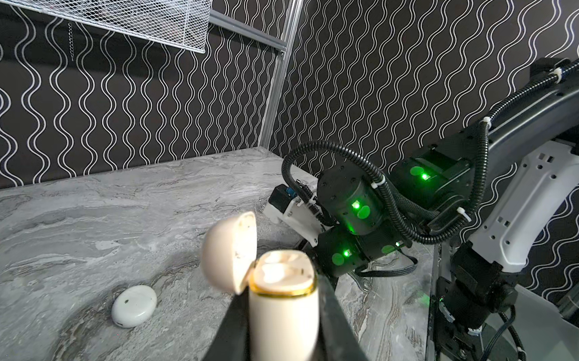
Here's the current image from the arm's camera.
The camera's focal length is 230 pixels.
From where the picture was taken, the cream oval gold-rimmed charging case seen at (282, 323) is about 66 millimetres away.
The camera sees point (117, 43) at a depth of 483 millimetres.
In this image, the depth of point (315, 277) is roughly 76 millimetres.
